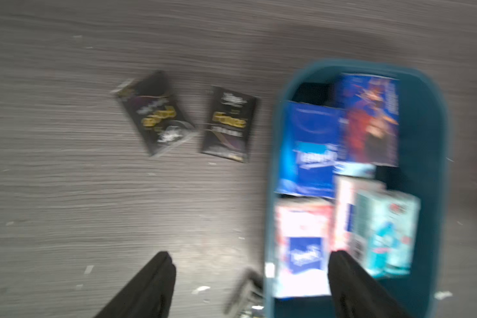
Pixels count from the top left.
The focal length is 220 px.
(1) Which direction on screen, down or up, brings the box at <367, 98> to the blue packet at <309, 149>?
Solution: down
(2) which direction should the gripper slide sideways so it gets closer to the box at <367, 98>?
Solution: right
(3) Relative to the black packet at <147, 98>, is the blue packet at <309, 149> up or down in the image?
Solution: down
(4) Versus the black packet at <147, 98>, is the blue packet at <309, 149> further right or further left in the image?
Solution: right
